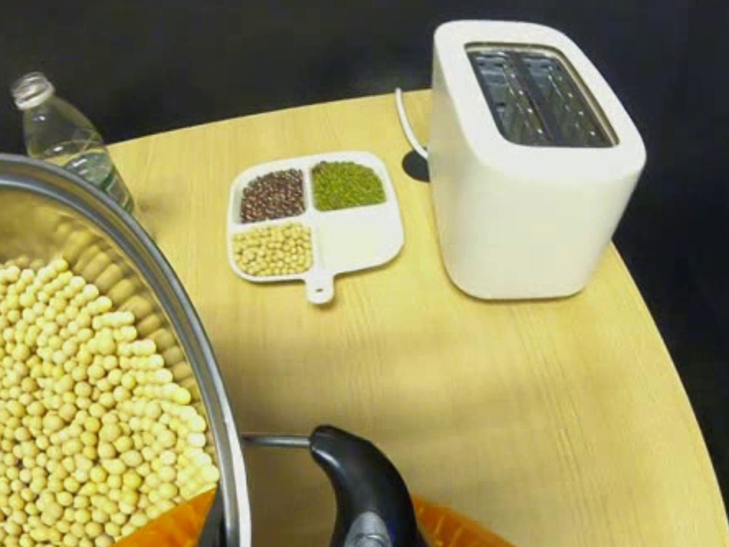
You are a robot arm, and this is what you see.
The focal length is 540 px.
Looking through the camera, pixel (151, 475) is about 16.8 cm away.
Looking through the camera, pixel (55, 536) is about 15.5 cm away.
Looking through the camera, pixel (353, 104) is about 61.3 cm away.
